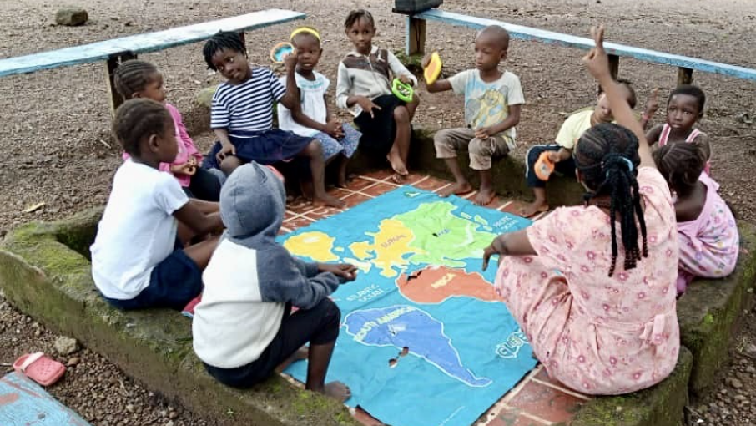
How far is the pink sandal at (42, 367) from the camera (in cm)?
329.5
